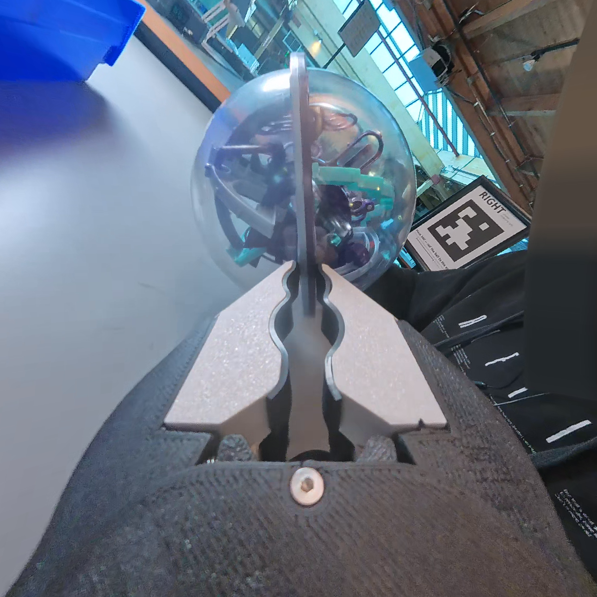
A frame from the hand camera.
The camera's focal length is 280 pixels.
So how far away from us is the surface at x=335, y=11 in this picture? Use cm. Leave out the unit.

486

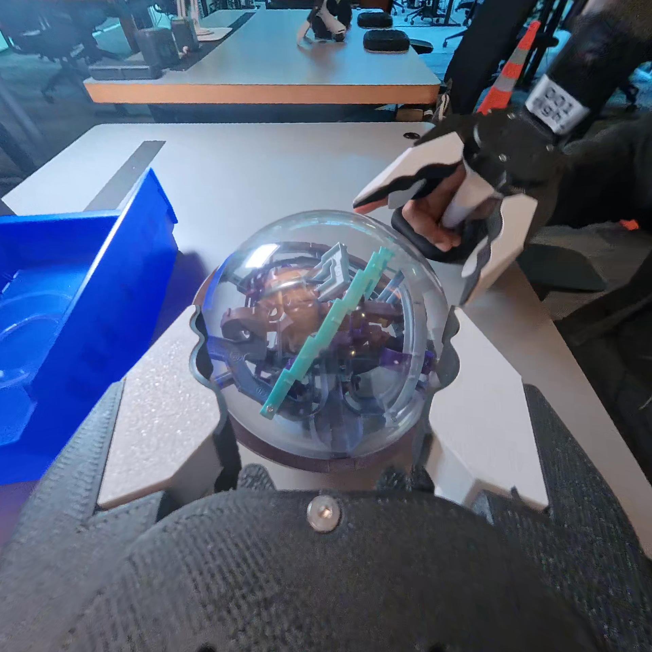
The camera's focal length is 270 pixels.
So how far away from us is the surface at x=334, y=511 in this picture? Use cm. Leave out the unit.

5

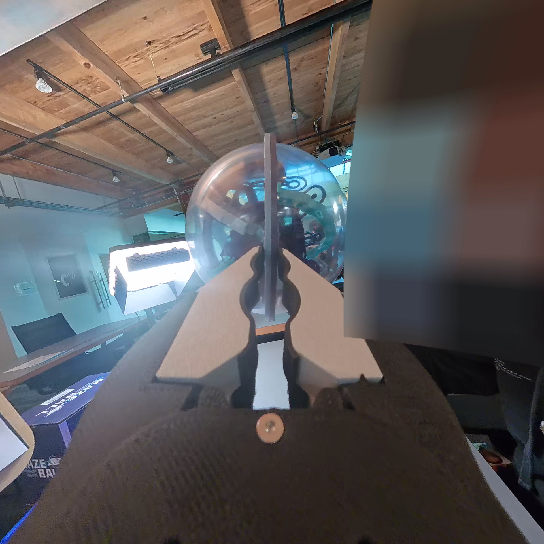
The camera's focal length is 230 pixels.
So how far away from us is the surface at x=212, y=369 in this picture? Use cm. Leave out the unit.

7

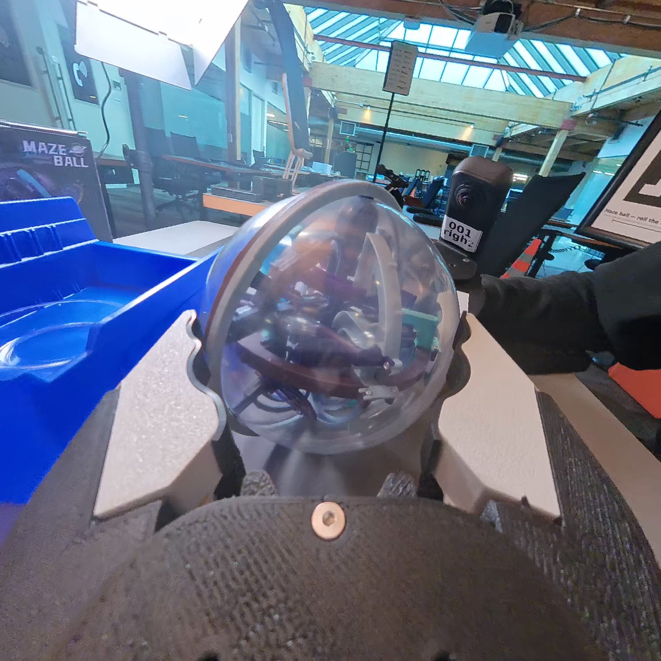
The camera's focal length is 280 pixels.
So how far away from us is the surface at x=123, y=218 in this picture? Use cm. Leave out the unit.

311

